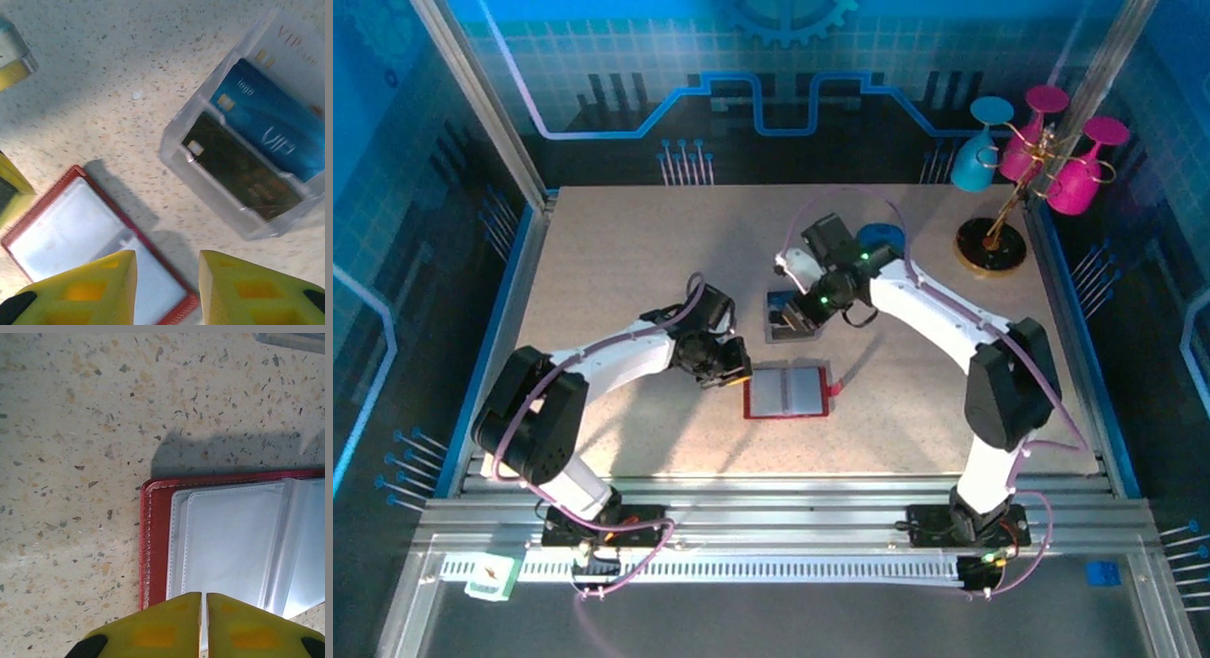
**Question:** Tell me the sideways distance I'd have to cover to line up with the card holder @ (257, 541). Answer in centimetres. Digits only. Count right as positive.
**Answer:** 2.8

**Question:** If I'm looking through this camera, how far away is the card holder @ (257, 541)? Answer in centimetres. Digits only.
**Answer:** 14.4

